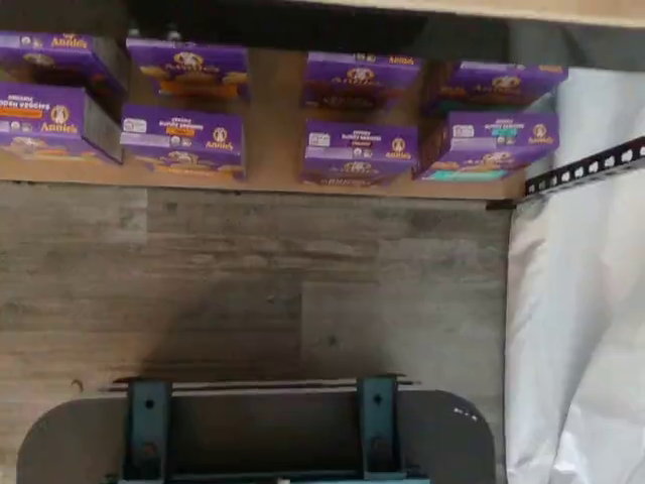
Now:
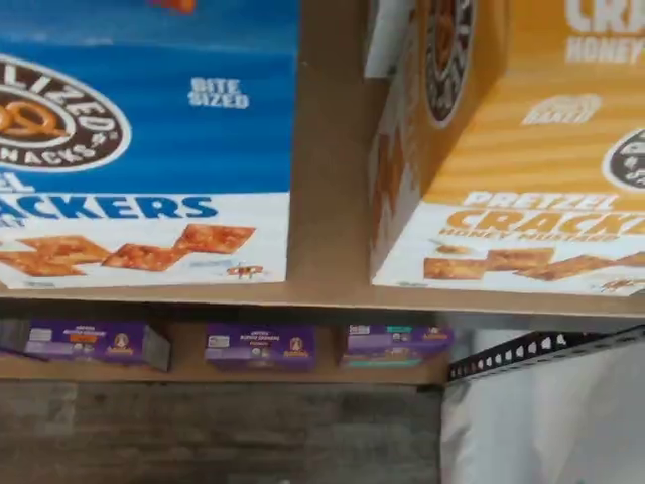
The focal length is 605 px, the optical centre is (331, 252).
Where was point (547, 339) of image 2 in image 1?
out of view
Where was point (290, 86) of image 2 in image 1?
out of view
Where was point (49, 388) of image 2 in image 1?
[118, 195]
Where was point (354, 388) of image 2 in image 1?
[424, 204]
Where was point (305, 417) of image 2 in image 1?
[375, 231]
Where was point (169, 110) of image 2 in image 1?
out of view
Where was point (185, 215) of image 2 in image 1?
out of view
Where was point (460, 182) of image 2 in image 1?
out of view
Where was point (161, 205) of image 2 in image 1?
out of view
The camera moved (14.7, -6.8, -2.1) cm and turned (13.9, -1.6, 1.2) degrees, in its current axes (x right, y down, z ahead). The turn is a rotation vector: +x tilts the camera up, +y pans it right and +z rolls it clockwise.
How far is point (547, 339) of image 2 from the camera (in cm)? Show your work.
Match in image 1: out of view, so can't triangulate
Depth by eye ≈ 58.1 cm
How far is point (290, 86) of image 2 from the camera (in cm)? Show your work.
Match in image 1: out of view, so can't triangulate
Depth by eye ≈ 13.8 cm
